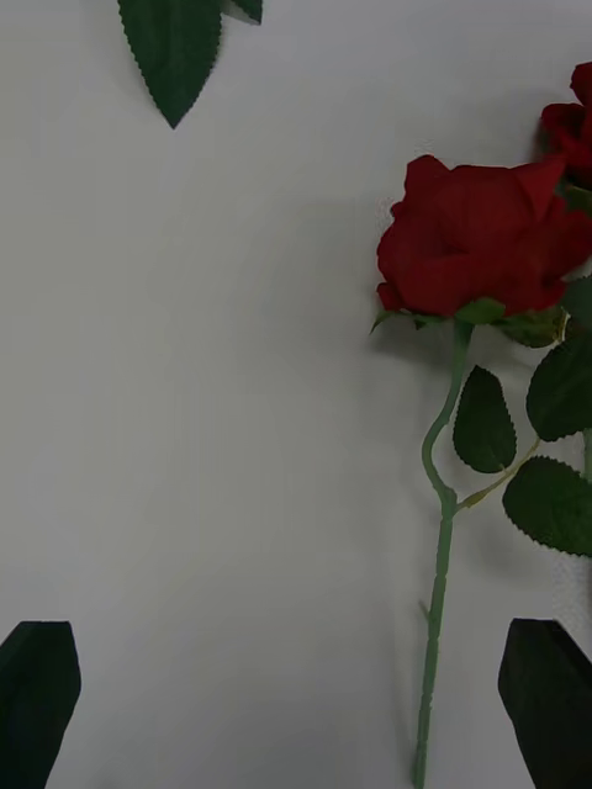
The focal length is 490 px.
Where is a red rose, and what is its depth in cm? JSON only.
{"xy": [444, 242], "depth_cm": 18.1}
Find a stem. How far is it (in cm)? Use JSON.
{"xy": [447, 497], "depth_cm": 23.9}
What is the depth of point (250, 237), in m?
0.227
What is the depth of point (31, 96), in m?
0.210
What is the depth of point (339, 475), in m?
0.240
